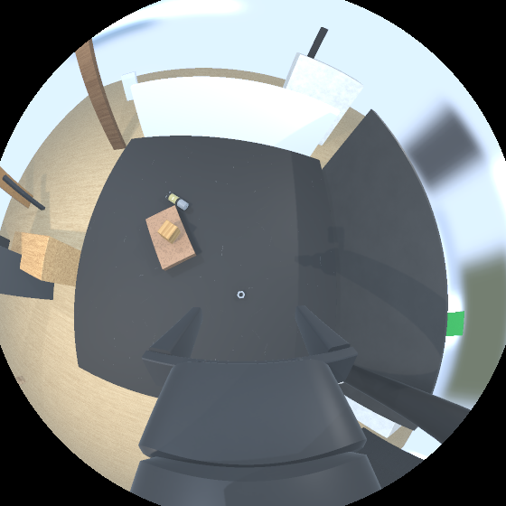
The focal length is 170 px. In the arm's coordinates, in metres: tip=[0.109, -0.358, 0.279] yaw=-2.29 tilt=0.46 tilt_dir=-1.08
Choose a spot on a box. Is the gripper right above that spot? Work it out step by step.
Box: pixel (164, 248)
Spot straight below the gripper: (227, 300)
Error right in the image: about -0.151 m
Error up in the image: about 0.115 m
Image right, in the arm's axes = (cos(yaw), sin(yaw)) = (cos(-2.29), sin(-2.29)) = (-0.659, -0.752)
Image up, in the arm's axes = (-sin(yaw), cos(yaw)) = (0.752, -0.659)
Move = error right * image right + error up * image up = -0.151 * (-0.659, -0.752) + 0.115 * (0.752, -0.659) = (0.186, 0.038) m
Goal = tip + move = (0.109, -0.358) + (0.186, 0.038) = (0.295, -0.320) m
Distance to move = sqrt(0.186^2 + 0.038^2) = 0.190 m
Lined up (within 0.02 m)? 0.190 >= 0.02, so no
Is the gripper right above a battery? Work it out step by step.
Battery: pixel (176, 201)
Spot straight below the gripper: (227, 300)
Error right in the image: about -0.142 m
Error up in the image: about 0.243 m
Image right, in the arm's axes = (cos(yaw), sin(yaw)) = (cos(-2.29), sin(-2.29)) = (-0.659, -0.752)
Image up, in the arm's axes = (-sin(yaw), cos(yaw)) = (0.752, -0.659)
Move = error right * image right + error up * image up = -0.142 * (-0.659, -0.752) + 0.243 * (0.752, -0.659) = (0.276, -0.053) m
Goal = tip + move = (0.109, -0.358) + (0.276, -0.053) = (0.385, -0.411) m
Distance to move = sqrt(0.276^2 + (-0.053)^2) = 0.281 m
Lined up (within 0.02 m)? 0.281 >= 0.02, so no
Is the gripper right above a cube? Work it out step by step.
Cube: pixel (169, 231)
Spot straight below the gripper: (227, 300)
Error right in the image: about -0.134 m
Error up in the image: about 0.142 m
Image right, in the arm's axes = (cos(yaw), sin(yaw)) = (cos(-2.29), sin(-2.29)) = (-0.659, -0.752)
Image up, in the arm's axes = (-sin(yaw), cos(yaw)) = (0.752, -0.659)
Move = error right * image right + error up * image up = -0.134 * (-0.659, -0.752) + 0.142 * (0.752, -0.659) = (0.195, 0.007) m
Goal = tip + move = (0.109, -0.358) + (0.195, 0.007) = (0.304, -0.351) m
Distance to move = sqrt(0.195^2 + 0.007^2) = 0.195 m
Lined up (within 0.02 m)? 0.195 >= 0.02, so no
